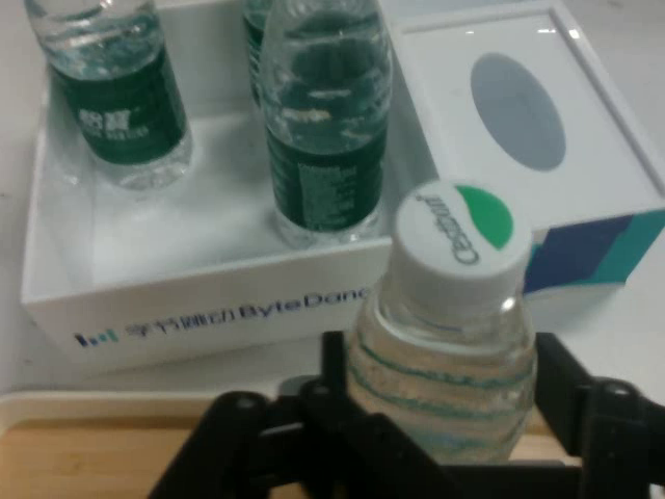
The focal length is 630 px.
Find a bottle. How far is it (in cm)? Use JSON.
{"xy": [105, 49], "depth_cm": 31.2}
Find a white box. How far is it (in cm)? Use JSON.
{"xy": [181, 272], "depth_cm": 27.8}
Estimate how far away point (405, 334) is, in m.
0.15
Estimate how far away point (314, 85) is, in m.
0.27
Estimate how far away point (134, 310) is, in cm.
28.9
